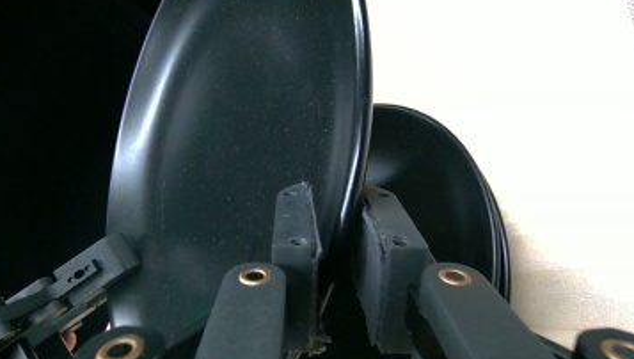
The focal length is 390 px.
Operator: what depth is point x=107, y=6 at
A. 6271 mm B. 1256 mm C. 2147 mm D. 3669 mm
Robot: B.
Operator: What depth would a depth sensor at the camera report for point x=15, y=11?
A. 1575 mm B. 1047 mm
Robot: B.
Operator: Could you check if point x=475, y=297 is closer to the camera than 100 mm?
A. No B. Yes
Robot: B.
